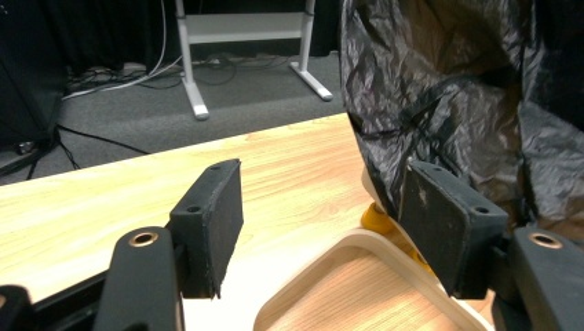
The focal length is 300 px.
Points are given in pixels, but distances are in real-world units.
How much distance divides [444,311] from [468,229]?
0.277 m

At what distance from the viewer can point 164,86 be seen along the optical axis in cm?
173.6

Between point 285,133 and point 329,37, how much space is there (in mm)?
2012

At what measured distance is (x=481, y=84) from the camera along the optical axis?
0.136m

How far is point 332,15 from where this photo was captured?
2118 millimetres

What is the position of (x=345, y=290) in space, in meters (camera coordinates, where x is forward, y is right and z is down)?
(0.296, 0.052, 0.123)

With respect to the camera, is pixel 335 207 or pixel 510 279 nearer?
pixel 510 279

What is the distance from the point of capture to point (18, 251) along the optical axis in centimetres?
28.9

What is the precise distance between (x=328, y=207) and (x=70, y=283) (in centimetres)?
27.3

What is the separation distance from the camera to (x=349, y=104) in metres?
0.141

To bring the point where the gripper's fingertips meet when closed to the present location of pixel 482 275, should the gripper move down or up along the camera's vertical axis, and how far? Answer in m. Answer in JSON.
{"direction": "down", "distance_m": 0.018}

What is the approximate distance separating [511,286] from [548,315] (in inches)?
0.62

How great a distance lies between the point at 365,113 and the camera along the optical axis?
142mm

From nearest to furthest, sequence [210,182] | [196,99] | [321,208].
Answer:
[210,182] → [321,208] → [196,99]

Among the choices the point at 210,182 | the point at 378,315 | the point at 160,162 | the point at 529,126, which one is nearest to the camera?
the point at 210,182

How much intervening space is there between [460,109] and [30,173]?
4.923 feet

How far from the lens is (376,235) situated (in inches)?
12.68

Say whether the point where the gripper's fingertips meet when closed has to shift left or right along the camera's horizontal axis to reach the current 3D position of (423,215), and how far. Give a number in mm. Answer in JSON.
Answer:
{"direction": "right", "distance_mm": 28}

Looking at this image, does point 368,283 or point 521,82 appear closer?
point 521,82

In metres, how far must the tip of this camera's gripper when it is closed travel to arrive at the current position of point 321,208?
0.260

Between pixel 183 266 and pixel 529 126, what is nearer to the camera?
pixel 183 266

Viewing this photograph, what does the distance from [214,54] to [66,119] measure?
3.237ft

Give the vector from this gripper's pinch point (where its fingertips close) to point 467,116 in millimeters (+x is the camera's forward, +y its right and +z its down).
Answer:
(17, 67, -29)

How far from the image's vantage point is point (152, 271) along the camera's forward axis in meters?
0.058

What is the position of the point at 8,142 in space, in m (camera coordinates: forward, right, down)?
(1.160, -1.109, -0.092)

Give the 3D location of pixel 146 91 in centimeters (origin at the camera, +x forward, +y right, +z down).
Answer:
(167.4, -82.2, -41.9)

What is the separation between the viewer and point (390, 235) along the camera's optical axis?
0.350m
